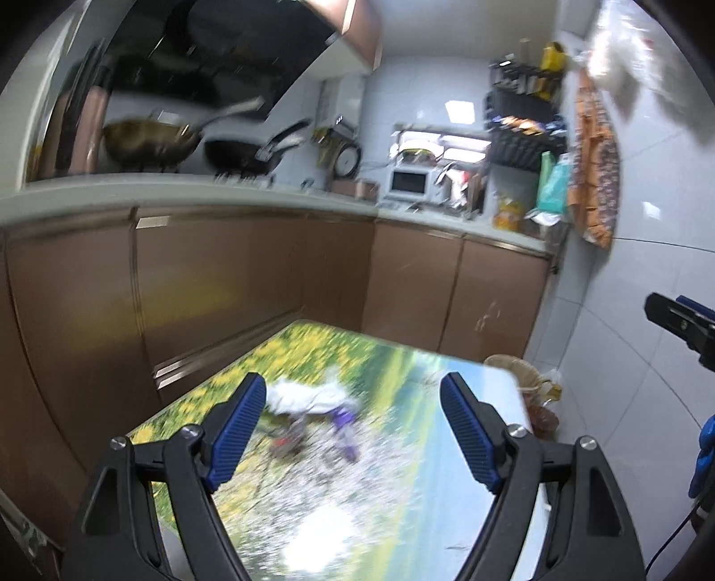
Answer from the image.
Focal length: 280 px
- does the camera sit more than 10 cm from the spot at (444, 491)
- Yes
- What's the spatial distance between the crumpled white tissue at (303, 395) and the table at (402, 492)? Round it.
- 20 cm
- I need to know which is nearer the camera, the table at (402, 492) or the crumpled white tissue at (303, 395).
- The table
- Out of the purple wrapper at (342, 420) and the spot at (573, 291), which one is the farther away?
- The spot at (573, 291)
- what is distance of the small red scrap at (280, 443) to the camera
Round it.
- 34 cm
